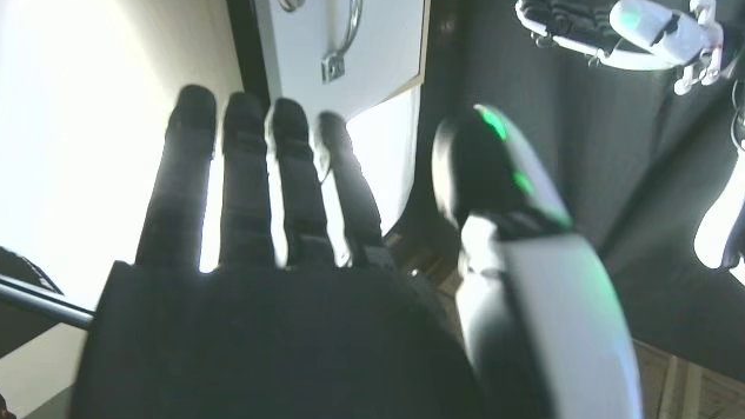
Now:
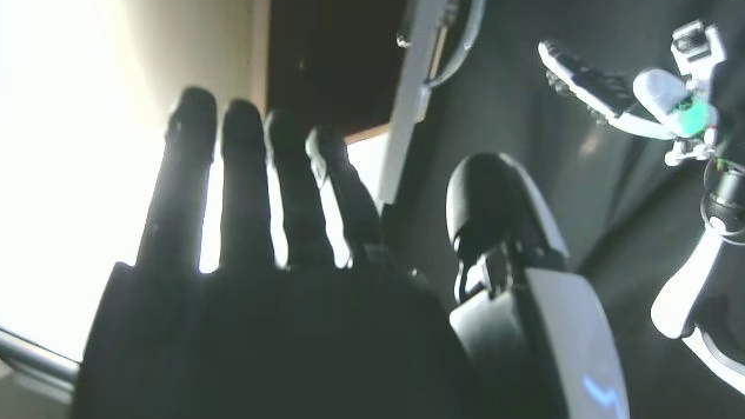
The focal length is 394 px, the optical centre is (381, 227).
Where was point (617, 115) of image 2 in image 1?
[607, 54]
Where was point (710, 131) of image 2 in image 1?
[716, 51]
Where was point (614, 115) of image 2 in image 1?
[605, 55]
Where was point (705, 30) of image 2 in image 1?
out of view
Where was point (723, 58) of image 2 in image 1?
out of view
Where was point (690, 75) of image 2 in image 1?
out of view
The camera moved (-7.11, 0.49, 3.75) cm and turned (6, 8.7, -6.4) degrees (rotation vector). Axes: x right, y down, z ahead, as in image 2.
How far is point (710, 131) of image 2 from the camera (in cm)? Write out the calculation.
In image 1: (716, 51)
Lens distortion: too large to triangulate
Estimated depth ≈ 44.6 cm
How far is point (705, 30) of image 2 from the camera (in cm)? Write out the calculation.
In image 1: out of view, so can't triangulate
Estimated depth ≈ 45.1 cm
